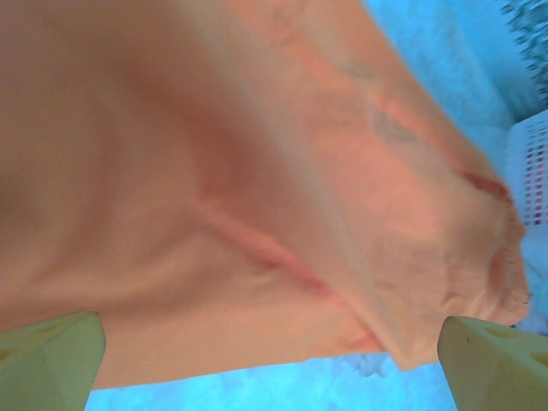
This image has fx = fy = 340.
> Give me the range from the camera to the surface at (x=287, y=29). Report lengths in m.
0.233
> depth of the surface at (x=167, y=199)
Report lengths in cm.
17.3
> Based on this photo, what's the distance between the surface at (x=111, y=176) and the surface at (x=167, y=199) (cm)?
2.9
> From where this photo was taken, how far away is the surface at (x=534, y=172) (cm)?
46.8
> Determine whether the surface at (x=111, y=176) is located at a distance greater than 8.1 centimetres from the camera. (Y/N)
Y
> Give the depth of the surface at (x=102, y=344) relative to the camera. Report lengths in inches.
3.8
